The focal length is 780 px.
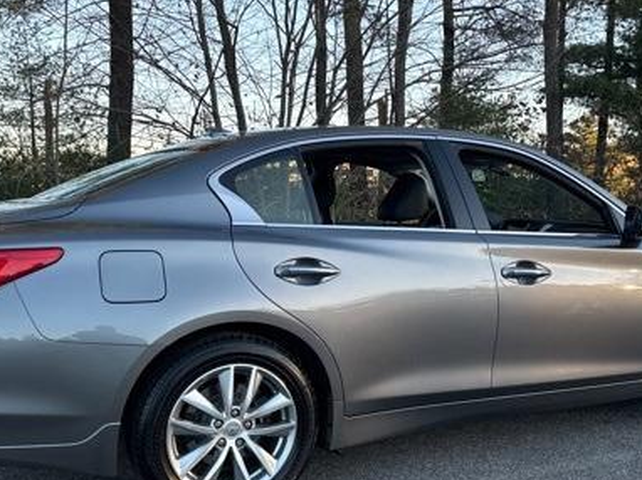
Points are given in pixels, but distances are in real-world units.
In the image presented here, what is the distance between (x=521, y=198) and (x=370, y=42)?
19.5 ft

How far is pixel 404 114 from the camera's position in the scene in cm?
1206

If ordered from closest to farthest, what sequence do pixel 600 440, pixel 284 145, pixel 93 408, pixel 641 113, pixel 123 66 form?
pixel 93 408
pixel 284 145
pixel 600 440
pixel 123 66
pixel 641 113

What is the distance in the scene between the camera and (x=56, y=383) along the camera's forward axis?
279cm

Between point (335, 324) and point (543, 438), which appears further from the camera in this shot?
point (543, 438)

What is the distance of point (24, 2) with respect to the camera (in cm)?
1151

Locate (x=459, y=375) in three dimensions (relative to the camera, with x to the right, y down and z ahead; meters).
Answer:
(0.63, 0.62, 3.52)

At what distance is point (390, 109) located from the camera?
39.0 feet

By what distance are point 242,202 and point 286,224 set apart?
0.20 m

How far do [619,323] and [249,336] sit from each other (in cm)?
196

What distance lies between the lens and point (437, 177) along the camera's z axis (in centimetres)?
375

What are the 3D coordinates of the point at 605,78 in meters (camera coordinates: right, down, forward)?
(5.98, -3.39, 16.45)

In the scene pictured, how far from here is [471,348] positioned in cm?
352

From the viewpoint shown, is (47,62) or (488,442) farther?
(47,62)

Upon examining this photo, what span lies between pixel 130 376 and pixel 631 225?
2.58 meters

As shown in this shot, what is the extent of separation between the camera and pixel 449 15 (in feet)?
39.6

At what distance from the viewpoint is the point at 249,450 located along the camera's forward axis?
3152 millimetres

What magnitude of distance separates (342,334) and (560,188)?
1.60m

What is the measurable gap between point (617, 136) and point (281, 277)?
51.2 ft

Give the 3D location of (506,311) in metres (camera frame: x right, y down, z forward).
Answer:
(0.86, 0.33, 3.58)

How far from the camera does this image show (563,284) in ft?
12.3

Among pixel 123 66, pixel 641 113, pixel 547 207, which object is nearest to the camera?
pixel 547 207

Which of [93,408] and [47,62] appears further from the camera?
[47,62]
